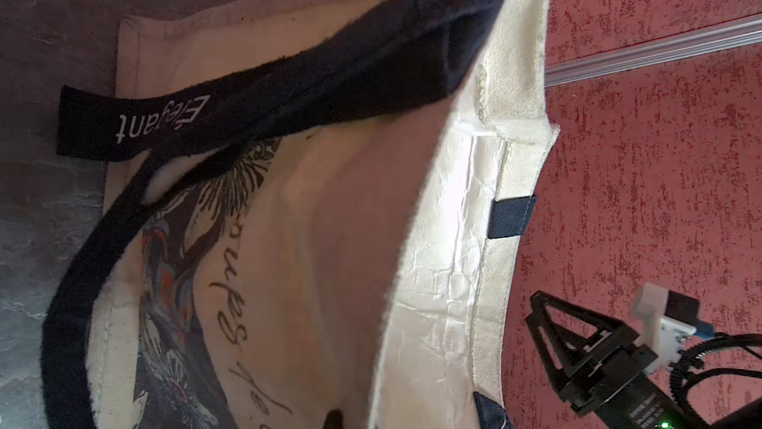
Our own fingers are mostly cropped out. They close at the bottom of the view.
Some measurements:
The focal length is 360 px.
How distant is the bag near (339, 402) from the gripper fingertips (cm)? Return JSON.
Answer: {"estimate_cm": 0.9}
